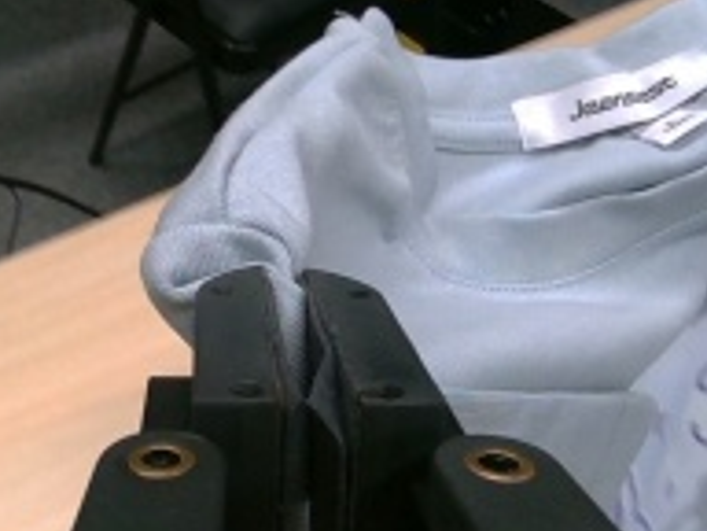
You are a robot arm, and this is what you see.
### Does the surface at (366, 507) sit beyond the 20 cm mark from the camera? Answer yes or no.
no

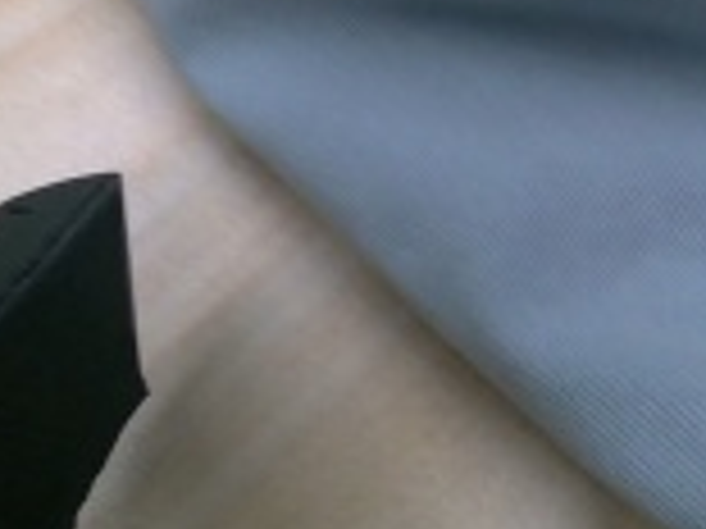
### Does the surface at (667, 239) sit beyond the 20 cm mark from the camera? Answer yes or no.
no

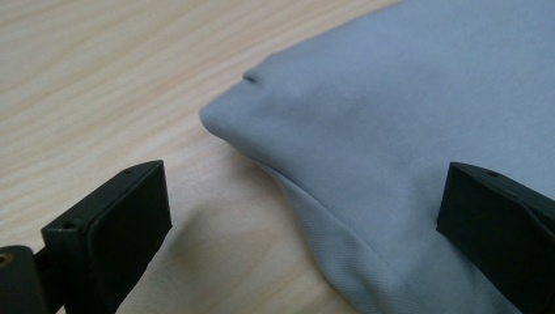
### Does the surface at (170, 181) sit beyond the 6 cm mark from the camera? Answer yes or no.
yes

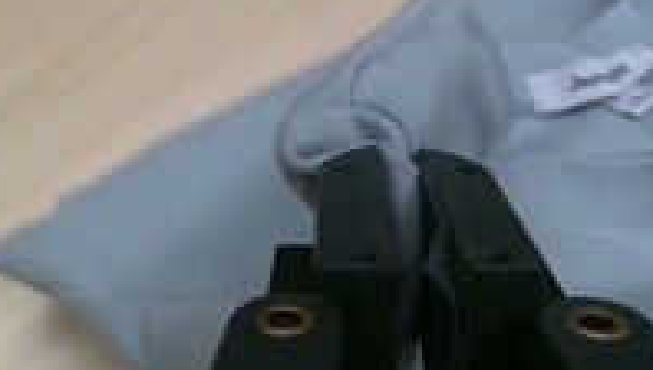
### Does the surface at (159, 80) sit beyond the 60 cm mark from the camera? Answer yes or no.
no

